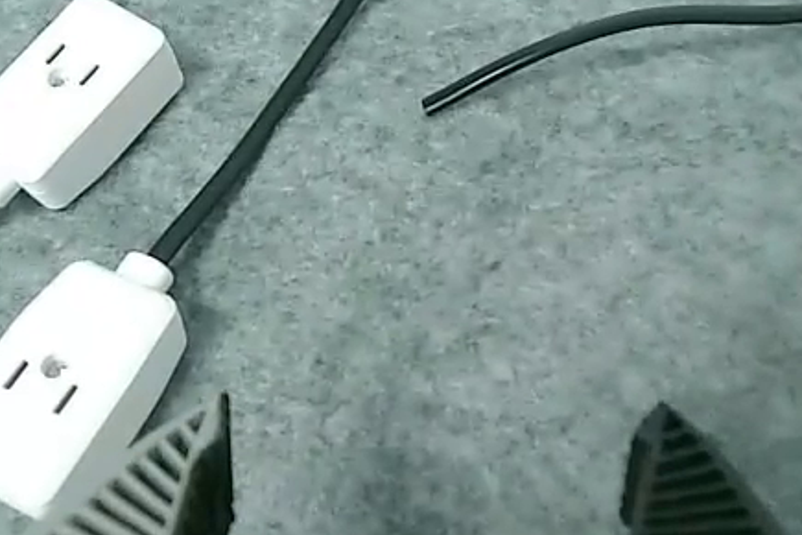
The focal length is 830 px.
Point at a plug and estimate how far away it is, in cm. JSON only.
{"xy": [69, 106], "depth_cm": 19.2}
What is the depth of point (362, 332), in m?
0.178
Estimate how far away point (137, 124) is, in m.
0.204
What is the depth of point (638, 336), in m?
0.172
